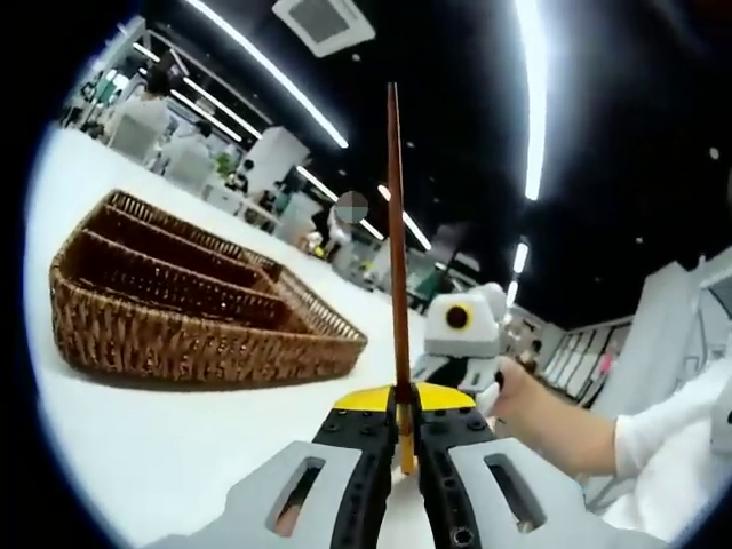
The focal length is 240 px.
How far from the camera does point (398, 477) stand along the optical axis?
0.148m

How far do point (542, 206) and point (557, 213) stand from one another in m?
0.223

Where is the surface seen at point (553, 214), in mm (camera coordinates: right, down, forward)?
(2075, -881, 2550)

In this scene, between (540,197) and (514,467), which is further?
(540,197)

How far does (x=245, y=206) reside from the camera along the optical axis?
2.235 meters

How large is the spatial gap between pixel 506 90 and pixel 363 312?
2217mm

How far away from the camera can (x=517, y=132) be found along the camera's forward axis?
1845 mm

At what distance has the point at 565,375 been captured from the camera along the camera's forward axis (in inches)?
139.97

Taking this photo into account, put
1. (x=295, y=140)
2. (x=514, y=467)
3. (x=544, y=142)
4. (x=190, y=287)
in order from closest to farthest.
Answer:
(x=514, y=467) < (x=190, y=287) < (x=544, y=142) < (x=295, y=140)

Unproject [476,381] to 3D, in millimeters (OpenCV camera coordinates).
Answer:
(69, 82, 181)

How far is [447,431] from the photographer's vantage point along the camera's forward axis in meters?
0.068

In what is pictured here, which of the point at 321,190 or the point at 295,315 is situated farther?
the point at 321,190

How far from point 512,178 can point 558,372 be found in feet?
12.724

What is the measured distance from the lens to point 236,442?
0.097m

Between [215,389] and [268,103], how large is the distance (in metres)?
4.749

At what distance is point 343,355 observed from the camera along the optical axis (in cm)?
26.3

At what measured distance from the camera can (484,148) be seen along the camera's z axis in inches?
90.98
